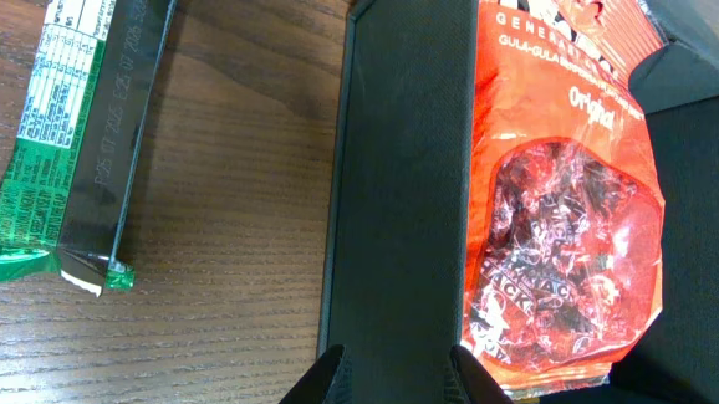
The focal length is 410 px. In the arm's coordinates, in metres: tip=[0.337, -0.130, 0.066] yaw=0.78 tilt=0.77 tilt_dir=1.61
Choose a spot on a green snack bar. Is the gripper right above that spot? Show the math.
Green snack bar: at (61, 197)
Spot straight below the gripper: (284, 321)
Error right in the image ≈ -0.070 m
Error up in the image ≈ 0.041 m
Image right, in the arm's axes = (cos(yaw), sin(yaw)) = (cos(0.78), sin(0.78)) = (0.711, 0.703)
Image up, in the arm's axes = (-sin(yaw), cos(yaw)) = (-0.703, 0.711)
Move = error right × image right + error up × image up = -0.070 × (0.711, 0.703) + 0.041 × (-0.703, 0.711) = (-0.079, -0.020) m
Goal = tip + move = (0.337, -0.130) + (-0.079, -0.020) = (0.258, -0.150) m
Distance to move = √((-0.079)² + (-0.020)²) = 0.081 m
Lined up (within 0.02 m)? 0.081 ≥ 0.02, so no
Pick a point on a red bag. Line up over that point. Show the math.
Red bag: at (564, 265)
Spot straight below the gripper: (284, 321)
Error right in the image ≈ 0.070 m
Error up in the image ≈ 0.024 m
Image right, in the arm's axes = (cos(yaw), sin(yaw)) = (cos(0.78), sin(0.78)) = (0.711, 0.703)
Image up, in the arm's axes = (-sin(yaw), cos(yaw)) = (-0.703, 0.711)
Move = error right × image right + error up × image up = 0.070 × (0.711, 0.703) + 0.024 × (-0.703, 0.711) = (0.033, 0.066) m
Goal = tip + move = (0.337, -0.130) + (0.033, 0.066) = (0.370, -0.064) m
Distance to move = √(0.033² + 0.066²) = 0.074 m
Lined up before the move (within 0.02 m)? 0.074 ≥ 0.02, so no
